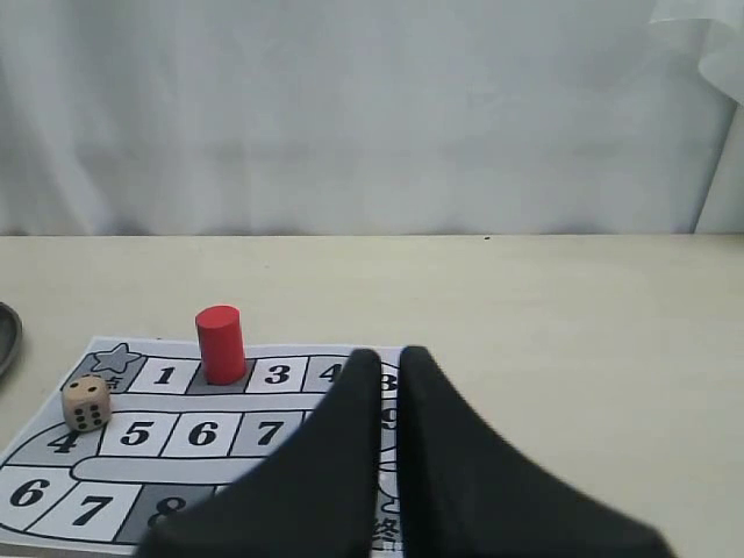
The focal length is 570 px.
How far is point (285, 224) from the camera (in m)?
0.733
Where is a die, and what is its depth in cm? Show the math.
Location: (86, 400)
Edge pixels: (83, 377), (89, 430)
Size in pixels = sqrt((89 - 83)**2 + (430 - 377)**2) = 53 px
Physical size ~ 3.8 cm
Depth = focal length * physical size / size in pixels = 570 * 3.8 / 53 = 40.9 cm
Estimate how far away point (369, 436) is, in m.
0.080
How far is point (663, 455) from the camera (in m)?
0.394
